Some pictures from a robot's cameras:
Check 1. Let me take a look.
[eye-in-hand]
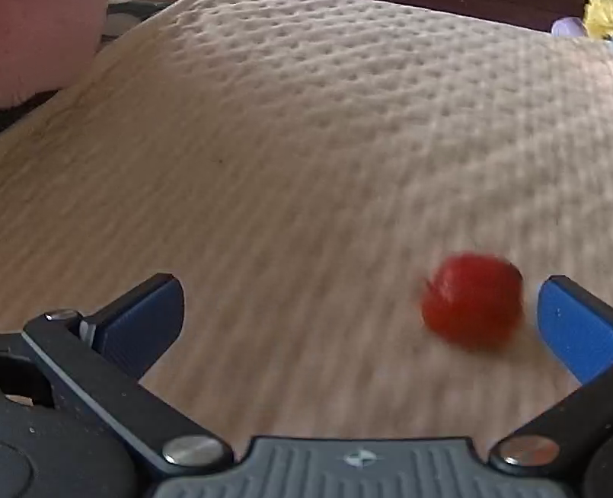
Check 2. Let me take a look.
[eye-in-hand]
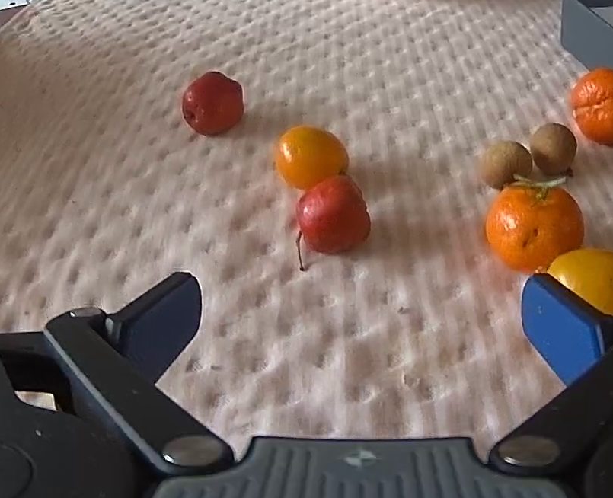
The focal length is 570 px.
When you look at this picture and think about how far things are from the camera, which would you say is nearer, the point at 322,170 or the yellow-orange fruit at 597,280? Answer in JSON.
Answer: {"result": "yellow-orange fruit at 597,280"}
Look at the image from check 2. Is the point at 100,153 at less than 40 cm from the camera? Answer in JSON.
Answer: {"result": true}
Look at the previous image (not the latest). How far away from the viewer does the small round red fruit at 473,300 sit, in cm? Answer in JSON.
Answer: {"result_cm": 19}
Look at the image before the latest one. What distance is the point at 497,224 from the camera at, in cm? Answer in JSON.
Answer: {"result_cm": 25}
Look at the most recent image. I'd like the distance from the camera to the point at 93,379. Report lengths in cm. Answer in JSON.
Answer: {"result_cm": 8}
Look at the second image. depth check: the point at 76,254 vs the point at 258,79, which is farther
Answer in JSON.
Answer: {"result": "point at 258,79"}
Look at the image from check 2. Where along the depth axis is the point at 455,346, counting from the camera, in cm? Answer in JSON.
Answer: {"result_cm": 20}
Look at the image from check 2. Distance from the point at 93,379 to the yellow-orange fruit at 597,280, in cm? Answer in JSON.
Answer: {"result_cm": 17}
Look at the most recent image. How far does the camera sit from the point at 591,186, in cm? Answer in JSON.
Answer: {"result_cm": 25}
